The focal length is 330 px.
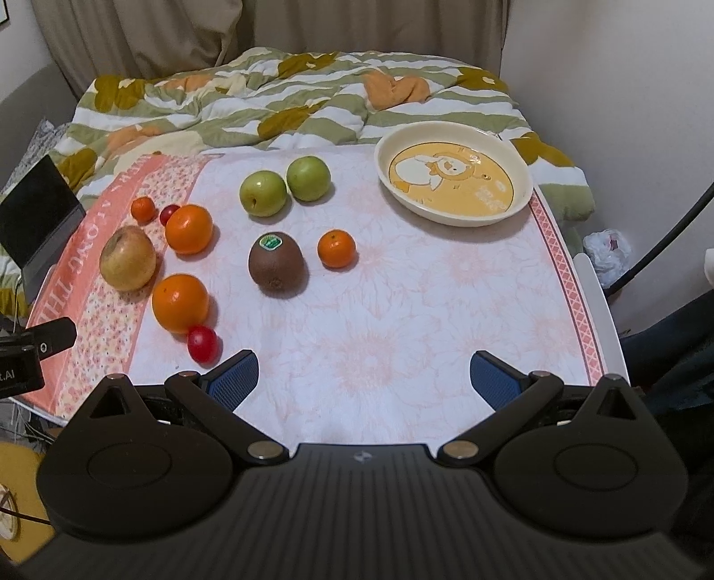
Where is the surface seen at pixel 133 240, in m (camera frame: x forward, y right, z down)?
(0.293, -0.243, -0.036)

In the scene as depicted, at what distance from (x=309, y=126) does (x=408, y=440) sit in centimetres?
71.1

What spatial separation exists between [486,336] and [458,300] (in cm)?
4.5

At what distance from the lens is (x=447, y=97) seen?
90.0cm

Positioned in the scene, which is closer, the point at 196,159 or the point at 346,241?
the point at 346,241

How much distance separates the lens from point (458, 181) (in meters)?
0.404

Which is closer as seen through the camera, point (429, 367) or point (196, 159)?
point (429, 367)

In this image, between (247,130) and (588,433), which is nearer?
(588,433)

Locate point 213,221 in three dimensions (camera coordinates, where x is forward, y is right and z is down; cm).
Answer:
(38.1, -18.3, -6.6)

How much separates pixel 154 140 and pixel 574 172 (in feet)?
3.480

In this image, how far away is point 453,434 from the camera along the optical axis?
24.1 centimetres

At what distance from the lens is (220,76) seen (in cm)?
101.4

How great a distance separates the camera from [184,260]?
0.347m

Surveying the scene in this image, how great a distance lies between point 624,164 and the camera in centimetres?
62.2

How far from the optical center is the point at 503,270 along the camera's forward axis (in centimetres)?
33.3

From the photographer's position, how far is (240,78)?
1.005m

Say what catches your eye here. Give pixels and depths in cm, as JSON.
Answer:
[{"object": "cloth-covered table", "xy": [402, 321], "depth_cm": 30.3}, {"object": "cream dish", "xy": [453, 180], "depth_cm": 40.6}, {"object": "white rail", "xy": [596, 295], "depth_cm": 27.4}, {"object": "brown kiwi", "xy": [277, 263], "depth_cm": 29.5}]

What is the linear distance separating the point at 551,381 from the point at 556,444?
3.3 cm
